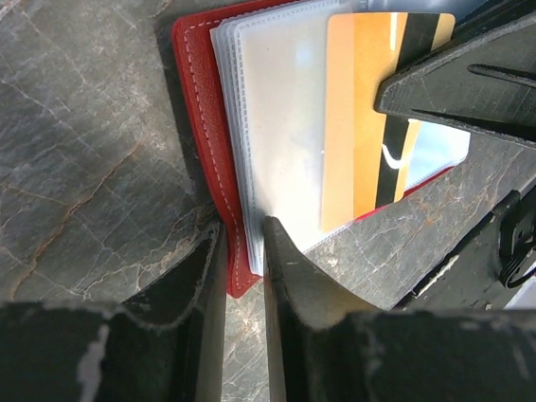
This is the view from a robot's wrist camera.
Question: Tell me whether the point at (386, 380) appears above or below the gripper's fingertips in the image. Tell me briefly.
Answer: The point at (386, 380) appears below the gripper's fingertips in the image.

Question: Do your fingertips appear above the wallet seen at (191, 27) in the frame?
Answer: No.

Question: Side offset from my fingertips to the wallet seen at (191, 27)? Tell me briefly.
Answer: For the wallet seen at (191, 27): 1.5 cm left.

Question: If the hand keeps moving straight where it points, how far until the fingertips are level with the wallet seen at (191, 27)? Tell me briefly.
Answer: I'd say 2.9 cm.

